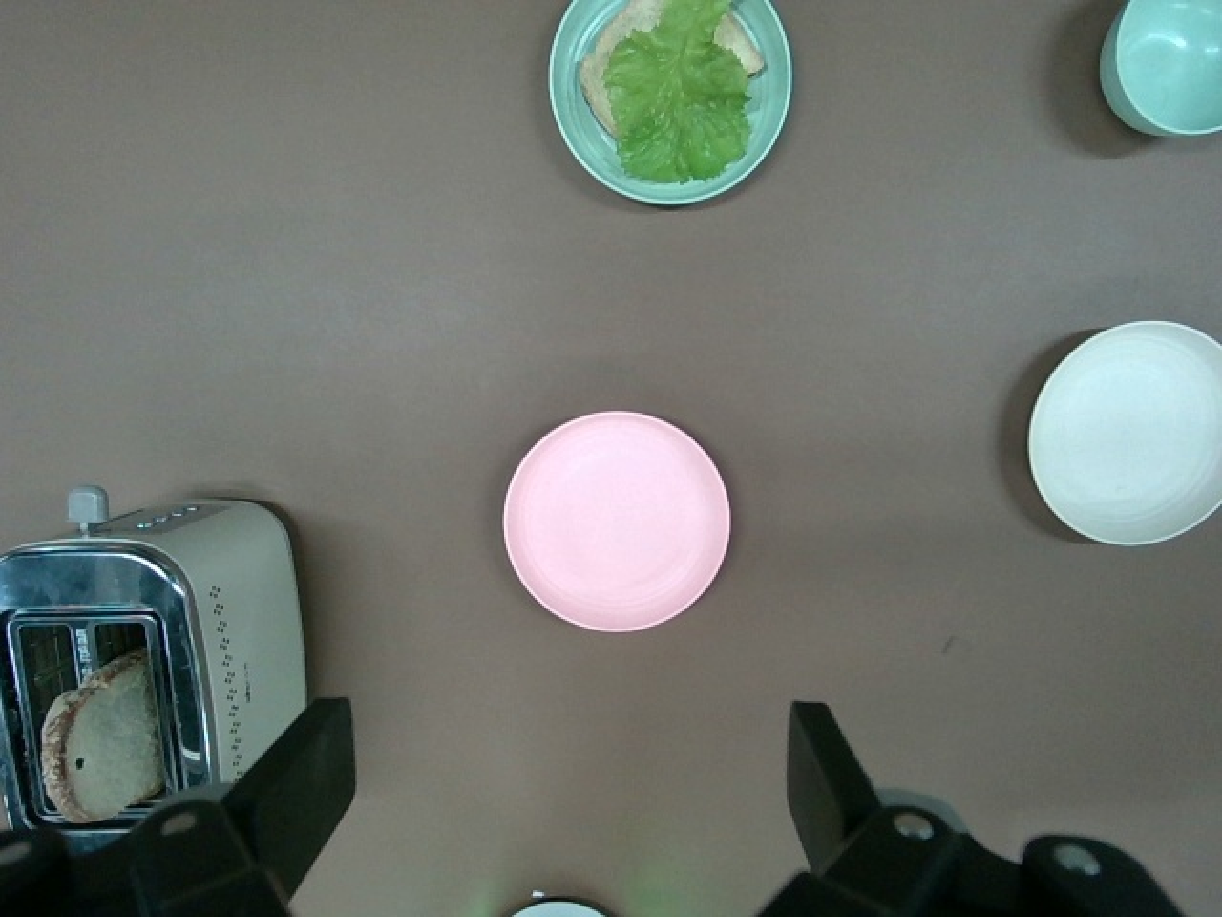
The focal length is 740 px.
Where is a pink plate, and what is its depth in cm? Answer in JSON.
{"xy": [617, 505], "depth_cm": 66.8}
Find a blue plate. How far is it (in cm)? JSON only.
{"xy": [770, 90], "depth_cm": 60.4}
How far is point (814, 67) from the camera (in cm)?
61.7
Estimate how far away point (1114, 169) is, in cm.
63.1
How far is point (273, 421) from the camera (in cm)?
65.8
